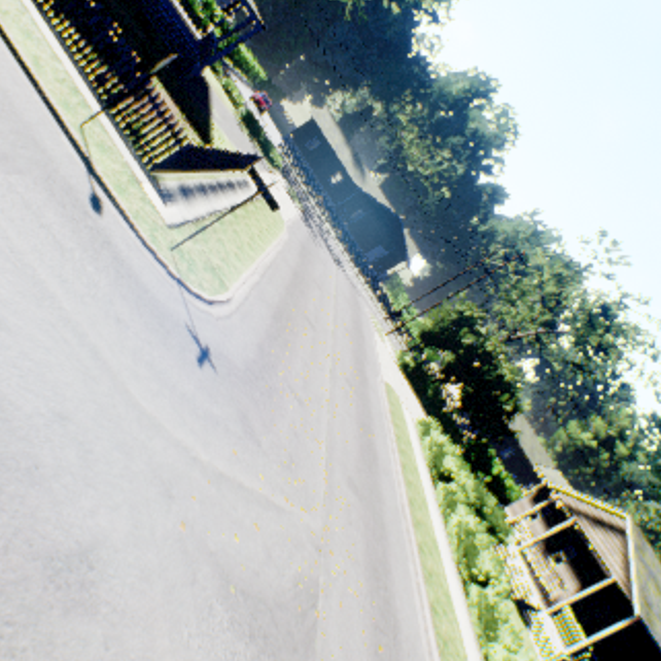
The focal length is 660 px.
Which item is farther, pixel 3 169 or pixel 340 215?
pixel 340 215

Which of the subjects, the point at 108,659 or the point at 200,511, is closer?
the point at 108,659

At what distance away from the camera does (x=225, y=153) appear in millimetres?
19989

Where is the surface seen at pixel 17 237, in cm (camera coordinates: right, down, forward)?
(-402, -121, 805)

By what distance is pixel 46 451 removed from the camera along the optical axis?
651cm

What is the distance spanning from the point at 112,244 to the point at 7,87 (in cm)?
313

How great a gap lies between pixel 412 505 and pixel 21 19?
18.1m

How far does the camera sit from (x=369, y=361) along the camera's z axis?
34019mm

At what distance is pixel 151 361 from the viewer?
32.4 ft

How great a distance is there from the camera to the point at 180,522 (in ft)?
27.1

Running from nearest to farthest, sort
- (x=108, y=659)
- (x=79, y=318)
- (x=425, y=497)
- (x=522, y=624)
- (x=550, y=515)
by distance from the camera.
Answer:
(x=108, y=659), (x=79, y=318), (x=425, y=497), (x=522, y=624), (x=550, y=515)

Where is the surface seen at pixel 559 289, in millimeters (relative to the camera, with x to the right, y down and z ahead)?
(21086, -4297, 63353)

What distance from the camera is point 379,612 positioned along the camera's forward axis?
13749 millimetres

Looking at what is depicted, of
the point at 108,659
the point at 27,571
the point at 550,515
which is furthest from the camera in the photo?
the point at 550,515

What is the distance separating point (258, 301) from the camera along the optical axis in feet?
61.2

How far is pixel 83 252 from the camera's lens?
31.7 ft

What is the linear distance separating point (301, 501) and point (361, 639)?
8.01 feet

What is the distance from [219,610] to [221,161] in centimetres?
1613

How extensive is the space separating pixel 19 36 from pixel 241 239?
989 cm

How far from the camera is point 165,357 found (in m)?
10.4

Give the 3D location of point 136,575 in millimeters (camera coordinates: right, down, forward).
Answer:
(-1996, 2436, 6914)

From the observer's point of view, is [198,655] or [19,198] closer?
[198,655]

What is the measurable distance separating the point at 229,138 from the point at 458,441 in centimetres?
2862
